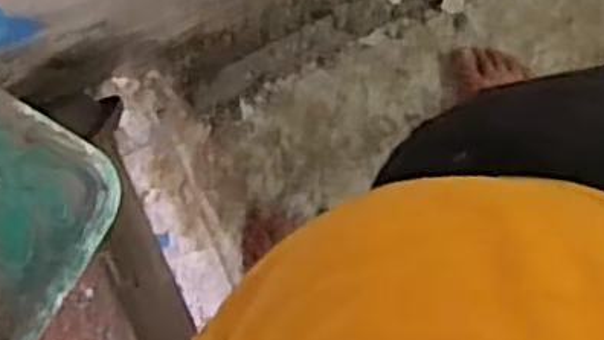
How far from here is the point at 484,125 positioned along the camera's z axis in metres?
0.507

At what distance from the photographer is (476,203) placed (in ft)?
1.378

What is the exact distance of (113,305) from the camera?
3.424ft

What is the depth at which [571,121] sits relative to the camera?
496 mm

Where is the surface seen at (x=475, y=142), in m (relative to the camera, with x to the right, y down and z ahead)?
(0.087, -0.015, 0.508)

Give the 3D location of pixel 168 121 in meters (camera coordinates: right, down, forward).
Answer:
(-0.192, -0.069, 1.373)

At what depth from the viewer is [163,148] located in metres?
1.378

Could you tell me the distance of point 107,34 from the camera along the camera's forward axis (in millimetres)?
982

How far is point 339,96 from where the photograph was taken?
4.503 ft

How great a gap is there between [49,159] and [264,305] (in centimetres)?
13.2

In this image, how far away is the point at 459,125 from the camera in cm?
51.1

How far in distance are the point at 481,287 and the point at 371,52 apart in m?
1.012

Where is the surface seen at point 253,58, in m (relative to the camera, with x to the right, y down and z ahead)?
(-0.068, -0.157, 1.360)

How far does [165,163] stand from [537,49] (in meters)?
0.539

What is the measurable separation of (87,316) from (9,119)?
2.324 ft

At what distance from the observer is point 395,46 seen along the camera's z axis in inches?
53.67
